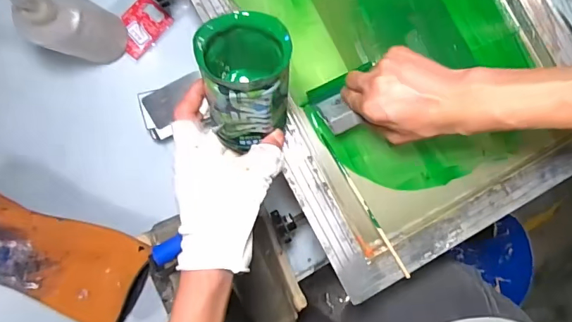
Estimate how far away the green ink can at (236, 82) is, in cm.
36.4
